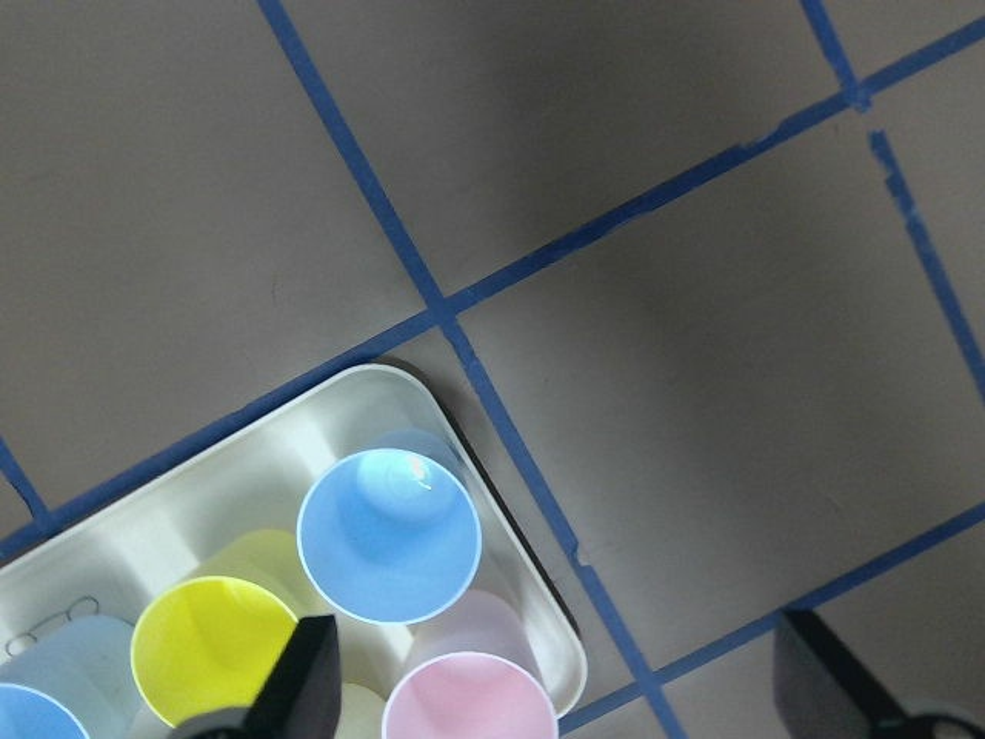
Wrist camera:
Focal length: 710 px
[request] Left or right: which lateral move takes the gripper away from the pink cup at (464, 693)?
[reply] Right
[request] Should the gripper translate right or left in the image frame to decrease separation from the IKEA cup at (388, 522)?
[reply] Left
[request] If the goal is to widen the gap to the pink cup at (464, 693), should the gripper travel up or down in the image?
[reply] Up
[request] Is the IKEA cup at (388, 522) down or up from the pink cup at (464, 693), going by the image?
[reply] Up
